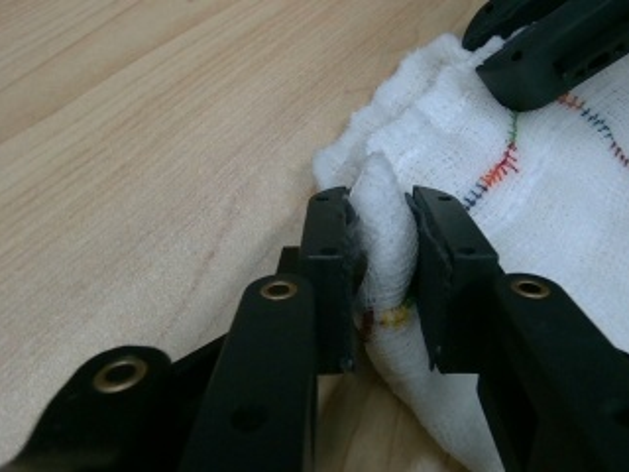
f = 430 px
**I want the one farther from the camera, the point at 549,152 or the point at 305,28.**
the point at 305,28

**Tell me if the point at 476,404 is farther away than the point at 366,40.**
no

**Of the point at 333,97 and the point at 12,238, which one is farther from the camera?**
the point at 333,97

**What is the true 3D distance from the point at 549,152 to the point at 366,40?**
about 7.2 centimetres

